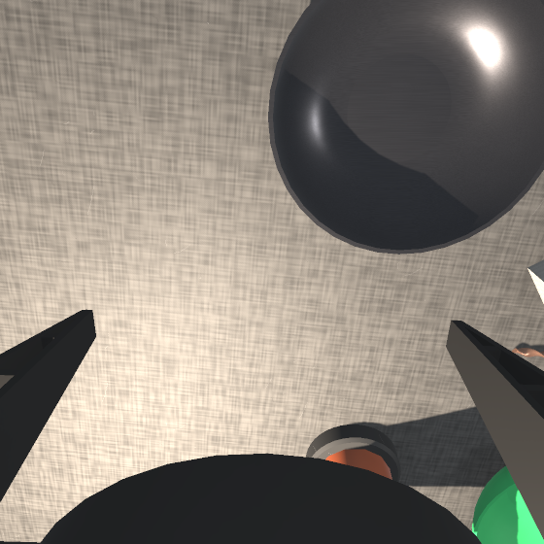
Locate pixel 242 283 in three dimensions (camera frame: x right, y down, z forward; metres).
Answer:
(-0.025, 0.009, 0.384)

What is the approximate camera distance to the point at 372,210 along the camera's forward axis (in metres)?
0.335

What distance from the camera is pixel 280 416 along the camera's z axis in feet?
1.445

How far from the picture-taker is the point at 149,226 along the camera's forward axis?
1.203 ft

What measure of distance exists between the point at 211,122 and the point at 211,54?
0.145ft

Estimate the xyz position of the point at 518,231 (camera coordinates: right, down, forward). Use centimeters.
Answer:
(18.9, -3.1, 35.7)

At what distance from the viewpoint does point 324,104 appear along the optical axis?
317 millimetres

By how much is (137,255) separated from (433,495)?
0.381 meters

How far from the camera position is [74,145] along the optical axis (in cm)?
34.2

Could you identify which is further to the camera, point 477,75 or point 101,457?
point 101,457

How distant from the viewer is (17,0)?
305 millimetres

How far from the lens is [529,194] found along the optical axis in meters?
0.345

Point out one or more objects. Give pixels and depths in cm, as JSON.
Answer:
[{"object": "bowl", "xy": [410, 118], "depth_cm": 32.2}]

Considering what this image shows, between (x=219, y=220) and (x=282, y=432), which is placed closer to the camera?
(x=219, y=220)

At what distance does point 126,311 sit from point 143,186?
11.3cm

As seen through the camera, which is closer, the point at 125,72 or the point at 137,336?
the point at 125,72

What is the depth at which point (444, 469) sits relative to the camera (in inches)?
18.13

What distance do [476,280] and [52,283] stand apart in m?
0.350
